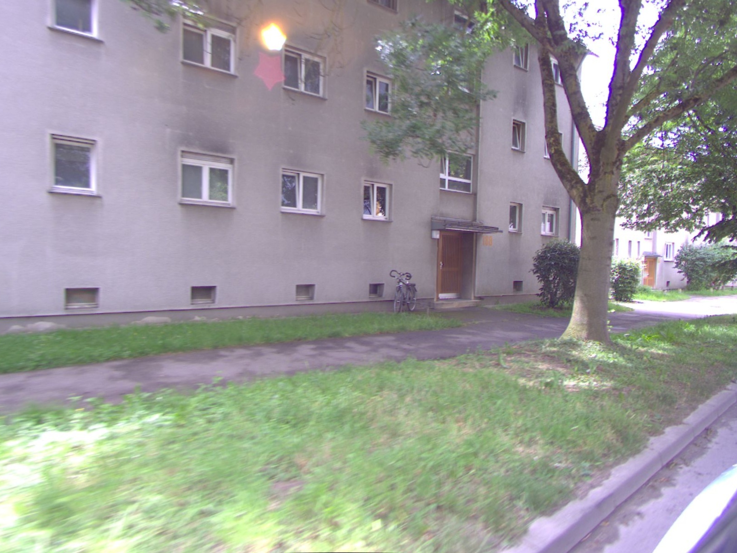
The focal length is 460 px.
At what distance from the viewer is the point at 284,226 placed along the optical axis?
10656 mm

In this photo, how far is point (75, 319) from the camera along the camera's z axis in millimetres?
8163

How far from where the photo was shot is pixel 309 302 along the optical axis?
1124 centimetres

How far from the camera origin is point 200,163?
9.57 metres

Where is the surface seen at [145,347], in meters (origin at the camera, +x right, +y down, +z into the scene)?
(-3.27, 1.00, 6.55)

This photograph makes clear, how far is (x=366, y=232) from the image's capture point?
39.9ft

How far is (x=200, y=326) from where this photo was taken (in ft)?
27.3

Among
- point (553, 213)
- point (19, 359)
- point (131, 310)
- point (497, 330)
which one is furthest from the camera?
point (553, 213)

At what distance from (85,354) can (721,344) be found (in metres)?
10.5

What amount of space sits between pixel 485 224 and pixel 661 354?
25.5ft

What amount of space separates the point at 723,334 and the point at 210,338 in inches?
389

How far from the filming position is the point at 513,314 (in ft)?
42.0

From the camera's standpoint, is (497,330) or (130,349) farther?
(497,330)

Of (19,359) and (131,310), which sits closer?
(19,359)

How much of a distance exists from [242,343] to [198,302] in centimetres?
293

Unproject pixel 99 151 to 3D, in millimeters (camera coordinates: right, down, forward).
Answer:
(-5013, -2234, 8231)

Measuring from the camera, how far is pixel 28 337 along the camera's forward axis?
22.5 feet

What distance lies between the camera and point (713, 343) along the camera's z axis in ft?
28.6

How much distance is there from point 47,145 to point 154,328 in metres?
4.66

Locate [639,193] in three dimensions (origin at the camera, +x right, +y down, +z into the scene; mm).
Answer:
(8668, -2571, 15131)

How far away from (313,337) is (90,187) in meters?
5.01

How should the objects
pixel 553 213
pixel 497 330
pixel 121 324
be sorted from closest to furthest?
1. pixel 121 324
2. pixel 497 330
3. pixel 553 213

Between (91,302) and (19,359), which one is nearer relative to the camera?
(19,359)
